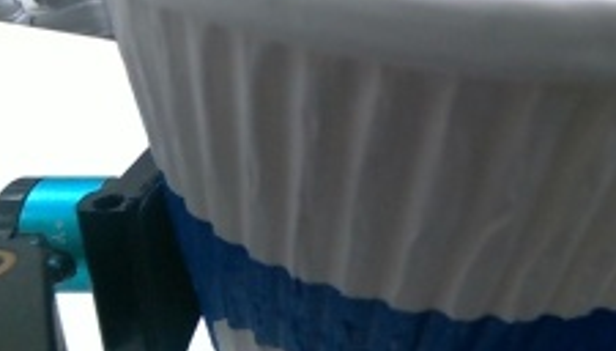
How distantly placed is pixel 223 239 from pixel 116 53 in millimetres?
518

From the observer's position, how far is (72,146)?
1.351 feet

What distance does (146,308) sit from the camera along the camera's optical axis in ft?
0.27

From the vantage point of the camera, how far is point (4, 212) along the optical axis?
0.09 metres

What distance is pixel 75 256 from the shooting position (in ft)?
0.27

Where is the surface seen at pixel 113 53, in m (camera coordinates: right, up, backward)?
(-0.172, 0.110, -0.545)

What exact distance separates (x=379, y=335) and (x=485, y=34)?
36 mm

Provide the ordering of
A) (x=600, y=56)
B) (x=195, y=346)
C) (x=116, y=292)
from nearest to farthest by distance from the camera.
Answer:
1. (x=600, y=56)
2. (x=116, y=292)
3. (x=195, y=346)

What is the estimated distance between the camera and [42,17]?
1.91 meters

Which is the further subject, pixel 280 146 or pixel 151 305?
pixel 151 305

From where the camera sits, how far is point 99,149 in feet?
1.35

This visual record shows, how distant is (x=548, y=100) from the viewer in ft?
0.14

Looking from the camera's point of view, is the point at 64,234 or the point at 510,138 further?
the point at 64,234

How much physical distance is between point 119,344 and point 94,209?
0.02 m

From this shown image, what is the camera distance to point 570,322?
0.192 feet

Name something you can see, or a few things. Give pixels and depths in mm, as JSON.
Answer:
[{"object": "paper cup", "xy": [502, 160], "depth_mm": 47}]

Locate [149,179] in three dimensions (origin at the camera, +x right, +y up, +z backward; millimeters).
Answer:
(-20, 0, -81)

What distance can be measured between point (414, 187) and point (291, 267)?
1.8cm
